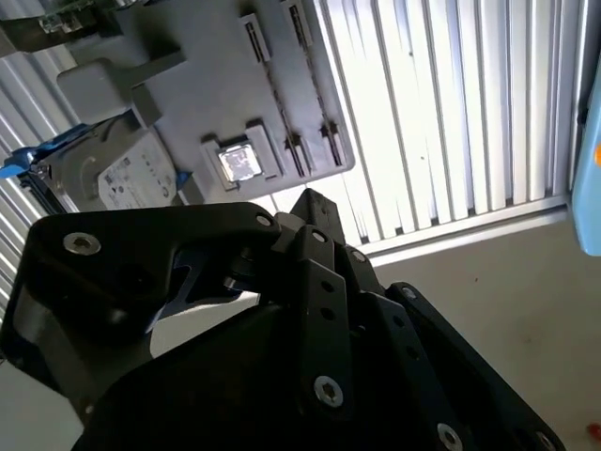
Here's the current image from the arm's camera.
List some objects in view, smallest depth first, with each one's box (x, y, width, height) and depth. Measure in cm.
- hard drive: [19, 115, 161, 98]; 28.2 cm
- light blue plastic object: [572, 61, 29, 196]; 34.6 cm
- silver computer chip: [219, 144, 43, 38]; 35.6 cm

